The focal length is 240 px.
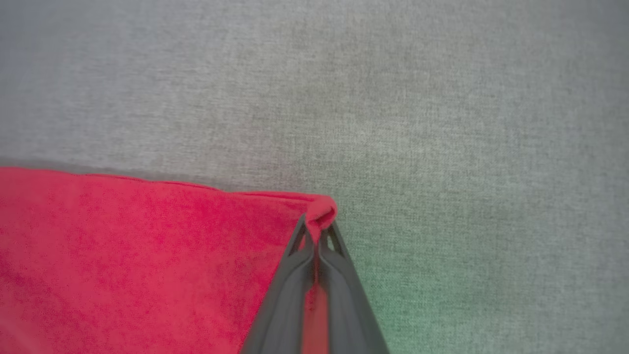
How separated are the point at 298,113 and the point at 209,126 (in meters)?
0.050

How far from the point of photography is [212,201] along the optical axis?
0.121 meters

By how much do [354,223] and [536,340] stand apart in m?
0.111

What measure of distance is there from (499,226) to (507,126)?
0.188 ft

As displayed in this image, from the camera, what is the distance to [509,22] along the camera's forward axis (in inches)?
5.87

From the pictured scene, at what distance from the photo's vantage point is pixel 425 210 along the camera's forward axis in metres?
0.127

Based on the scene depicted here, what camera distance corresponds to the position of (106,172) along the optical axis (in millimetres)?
132

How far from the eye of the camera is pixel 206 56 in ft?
0.481

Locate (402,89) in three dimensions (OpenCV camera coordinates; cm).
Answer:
(5.1, -5.0, 14.0)

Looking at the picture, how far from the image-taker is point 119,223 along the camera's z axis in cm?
12.1

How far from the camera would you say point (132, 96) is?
5.58 inches

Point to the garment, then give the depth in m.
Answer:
[148, 256], 0.118 m

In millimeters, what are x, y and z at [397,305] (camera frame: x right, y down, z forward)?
(42, 65, 121)

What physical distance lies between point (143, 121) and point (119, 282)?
0.086m

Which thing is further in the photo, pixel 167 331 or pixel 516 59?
pixel 516 59

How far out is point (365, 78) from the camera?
141 millimetres
